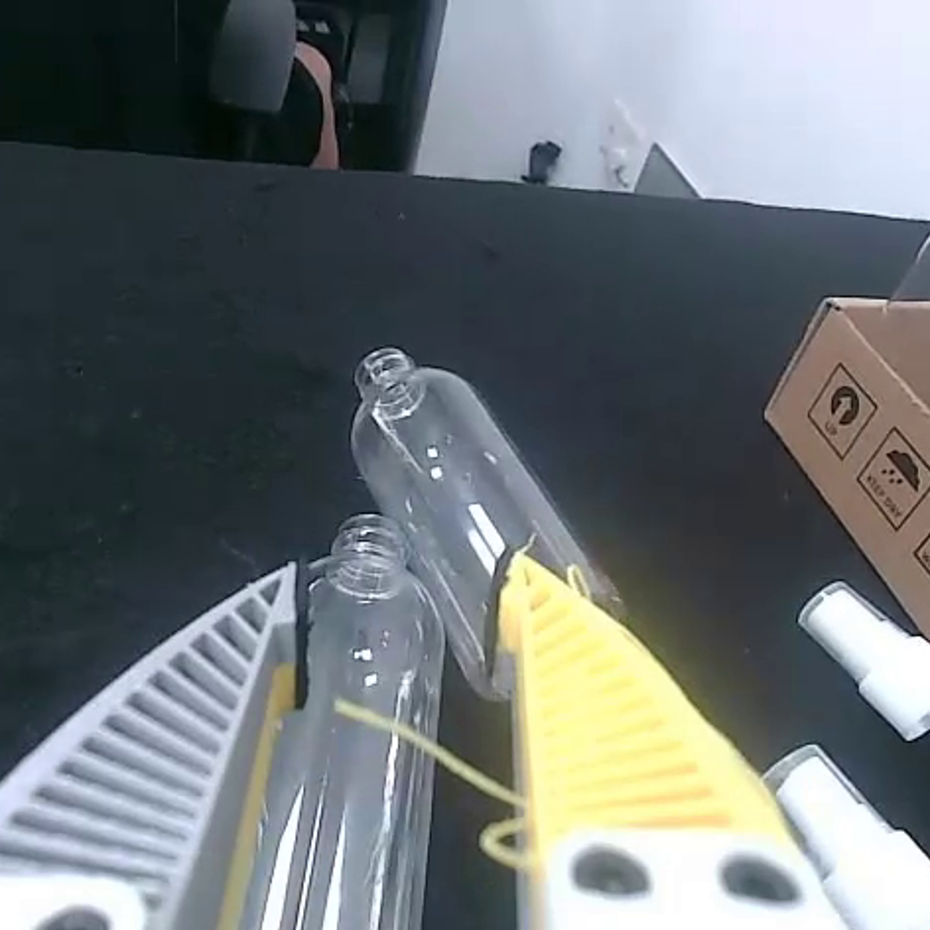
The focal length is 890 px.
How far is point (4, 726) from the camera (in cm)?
20.4
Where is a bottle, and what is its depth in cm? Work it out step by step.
Location: (436, 462)
Edge pixels: (410, 544), (523, 465)
Span in pixels = sqrt((523 - 410)^2 + (544 - 465)^2) = 138 px
True span: about 3.6 cm
Depth = focal length * true span / span in pixels = 890 * 3.6 / 138 = 23.2 cm
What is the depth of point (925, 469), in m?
0.267
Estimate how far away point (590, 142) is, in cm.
169.0
